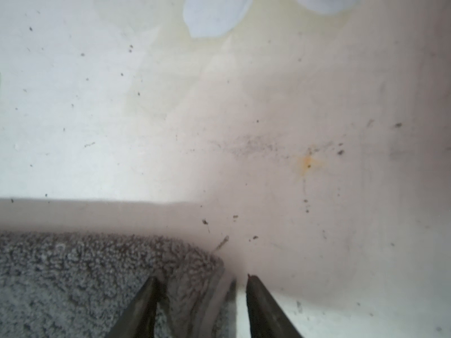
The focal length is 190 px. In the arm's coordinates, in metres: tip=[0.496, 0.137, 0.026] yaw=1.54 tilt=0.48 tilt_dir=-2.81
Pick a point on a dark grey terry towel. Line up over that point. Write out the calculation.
Dark grey terry towel: at (90, 282)
Spot straight below the gripper: (201, 282)
Gap right in the image ≈ -0.065 m
Gap up in the image ≈ -0.005 m
Image right, in the arm's axes = (cos(yaw), sin(yaw)) = (cos(1.54), sin(1.54)) = (0.031, 1.000)
Image up, in the arm's axes = (-sin(yaw), cos(yaw)) = (-1.000, 0.031)
Move = gap right × image right + gap up × image up = -0.065 × (0.031, 1.000) + (-0.005) × (-1.000, 0.031) = (0.003, -0.065) m
New position = tip + move = (0.496, 0.137) + (0.003, -0.065) = (0.499, 0.072) m
Distance to move = √(0.003² + (-0.065)²) = 0.065 m
Already lined up (within 0.02 m)? 0.065 ≥ 0.02, so no
